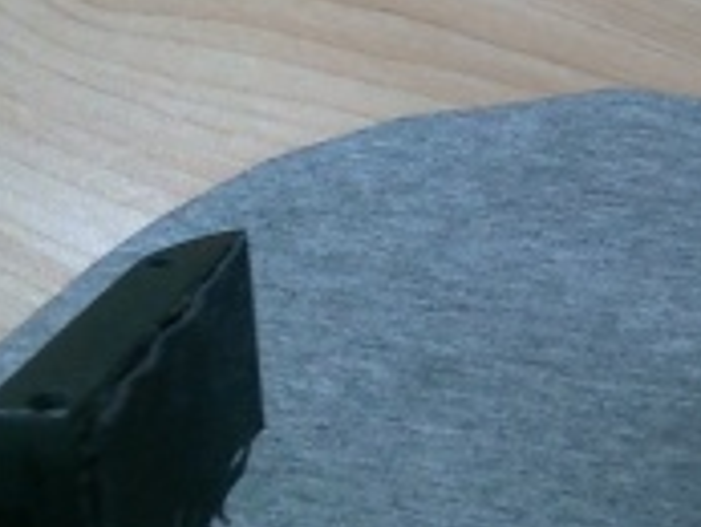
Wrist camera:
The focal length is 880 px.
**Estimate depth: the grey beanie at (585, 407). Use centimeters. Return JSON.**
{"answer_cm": 13.1}

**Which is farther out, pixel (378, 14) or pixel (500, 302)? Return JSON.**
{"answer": "pixel (378, 14)"}

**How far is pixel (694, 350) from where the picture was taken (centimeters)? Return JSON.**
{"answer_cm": 13.1}

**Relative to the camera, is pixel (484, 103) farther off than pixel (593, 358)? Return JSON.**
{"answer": true}

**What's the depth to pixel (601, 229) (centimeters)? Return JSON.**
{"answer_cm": 14.1}

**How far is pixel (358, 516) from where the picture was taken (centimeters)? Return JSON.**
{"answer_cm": 13.0}

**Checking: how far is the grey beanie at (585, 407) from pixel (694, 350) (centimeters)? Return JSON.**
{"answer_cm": 2.0}

